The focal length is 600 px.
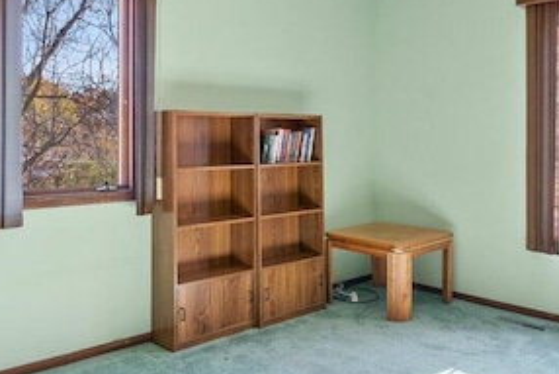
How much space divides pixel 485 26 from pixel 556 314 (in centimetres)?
197

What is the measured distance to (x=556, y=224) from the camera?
3772 millimetres

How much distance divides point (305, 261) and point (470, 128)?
151 centimetres

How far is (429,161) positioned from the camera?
4.48m

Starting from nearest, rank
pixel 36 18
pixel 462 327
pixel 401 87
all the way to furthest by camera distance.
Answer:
pixel 36 18, pixel 462 327, pixel 401 87

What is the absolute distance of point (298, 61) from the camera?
4274mm

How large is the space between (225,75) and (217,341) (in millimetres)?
1646

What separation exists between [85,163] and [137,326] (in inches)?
38.7

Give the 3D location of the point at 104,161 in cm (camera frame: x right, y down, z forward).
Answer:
(-98, -15, 334)

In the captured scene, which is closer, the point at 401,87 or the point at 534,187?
the point at 534,187

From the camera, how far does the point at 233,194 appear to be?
3.87m

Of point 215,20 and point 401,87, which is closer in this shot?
point 215,20

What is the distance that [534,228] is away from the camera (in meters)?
3.86

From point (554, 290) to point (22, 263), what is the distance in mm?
3185

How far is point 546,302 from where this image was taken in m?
3.91

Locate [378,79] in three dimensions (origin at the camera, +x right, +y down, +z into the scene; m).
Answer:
(0.81, -0.88, 4.82)

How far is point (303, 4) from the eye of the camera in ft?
14.1

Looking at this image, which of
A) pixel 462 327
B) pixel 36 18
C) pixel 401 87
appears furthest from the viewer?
pixel 401 87

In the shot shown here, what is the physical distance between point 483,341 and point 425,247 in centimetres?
73

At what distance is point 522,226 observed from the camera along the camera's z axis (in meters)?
3.98

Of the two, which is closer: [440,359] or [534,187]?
[440,359]

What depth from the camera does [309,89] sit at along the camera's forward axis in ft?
14.3

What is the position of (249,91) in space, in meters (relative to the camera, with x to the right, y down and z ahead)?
(-0.20, -0.65, 3.98)
